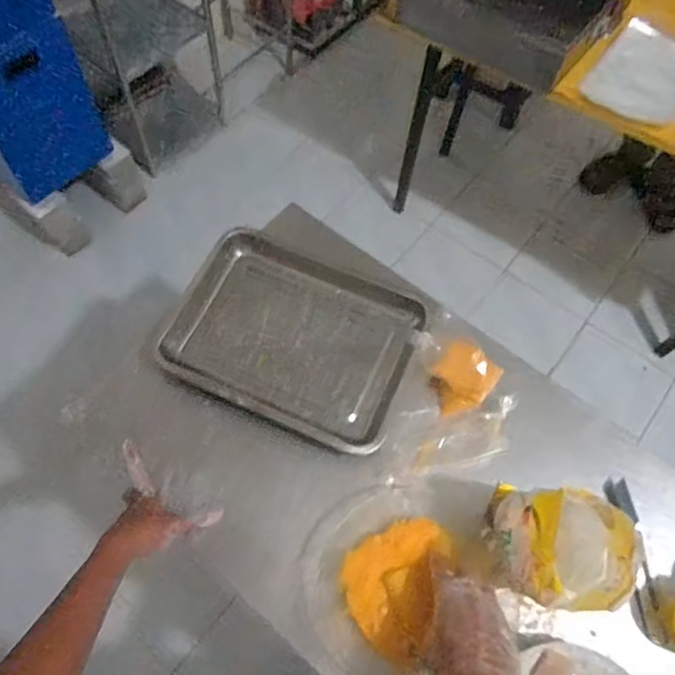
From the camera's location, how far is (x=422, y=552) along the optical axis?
651 millimetres

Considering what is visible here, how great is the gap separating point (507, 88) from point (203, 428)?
72.15 inches

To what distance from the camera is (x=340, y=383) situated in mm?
773

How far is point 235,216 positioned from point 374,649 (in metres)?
2.20

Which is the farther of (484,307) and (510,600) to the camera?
(484,307)

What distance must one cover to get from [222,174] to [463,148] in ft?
3.50

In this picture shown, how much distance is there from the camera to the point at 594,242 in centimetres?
217.1

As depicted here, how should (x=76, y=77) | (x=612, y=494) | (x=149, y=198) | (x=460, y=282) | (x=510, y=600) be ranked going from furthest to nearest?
(x=149, y=198), (x=460, y=282), (x=76, y=77), (x=612, y=494), (x=510, y=600)

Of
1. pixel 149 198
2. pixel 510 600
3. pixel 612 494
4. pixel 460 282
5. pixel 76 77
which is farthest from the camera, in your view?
pixel 149 198

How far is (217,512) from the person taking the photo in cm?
67.7

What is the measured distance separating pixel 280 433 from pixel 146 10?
1830mm

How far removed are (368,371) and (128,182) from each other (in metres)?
1.46

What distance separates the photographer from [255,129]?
246.7 cm

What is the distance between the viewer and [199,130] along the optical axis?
7.477 ft

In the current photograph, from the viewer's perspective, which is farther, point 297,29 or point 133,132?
point 297,29

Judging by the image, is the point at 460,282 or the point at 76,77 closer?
the point at 76,77

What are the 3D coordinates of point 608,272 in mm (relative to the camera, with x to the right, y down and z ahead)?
(1033, -249, 2151)

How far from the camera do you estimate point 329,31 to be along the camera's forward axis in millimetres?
2423

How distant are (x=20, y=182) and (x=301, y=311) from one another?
4.083ft

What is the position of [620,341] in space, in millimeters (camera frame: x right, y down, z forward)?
(887, 15, 1768)

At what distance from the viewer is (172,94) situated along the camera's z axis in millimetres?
2100

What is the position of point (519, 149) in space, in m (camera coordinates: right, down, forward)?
(0.690, -0.717, 2.122)

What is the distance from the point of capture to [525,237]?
223.0cm
